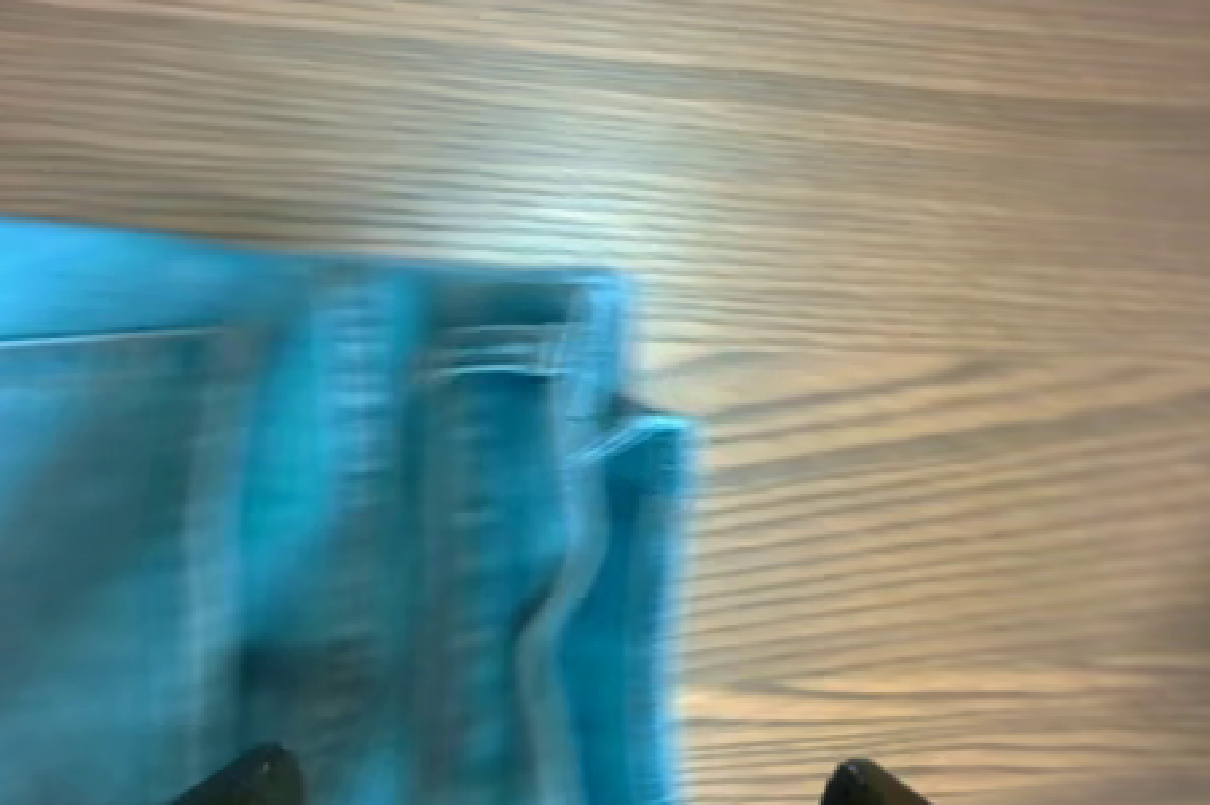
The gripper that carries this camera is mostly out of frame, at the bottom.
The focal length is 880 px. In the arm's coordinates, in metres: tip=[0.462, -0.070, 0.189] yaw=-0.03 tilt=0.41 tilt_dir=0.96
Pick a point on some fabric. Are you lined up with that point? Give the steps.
Fabric: pixel (175, 503)
Where the gripper would land: (426, 517)
Error right in the image ≈ -0.076 m
Error up in the image ≈ 0.006 m
Image right, in the arm's axes = (cos(yaw), sin(yaw)) = (cos(-0.03), sin(-0.03)) = (1.000, -0.030)
Image up, in the arm's axes = (-sin(yaw), cos(yaw)) = (0.030, 1.000)
Move = error right × image right + error up × image up = -0.076 × (1.000, -0.030) + 0.006 × (0.030, 1.000) = (-0.076, 0.008) m
Target = tip + move = (0.462, -0.070) + (-0.076, 0.008) = (0.386, -0.062) m
Distance to move = √((-0.076)² + 0.008²) = 0.076 m
Lined up (within 0.02 m)? 0.076 ≥ 0.02, so no
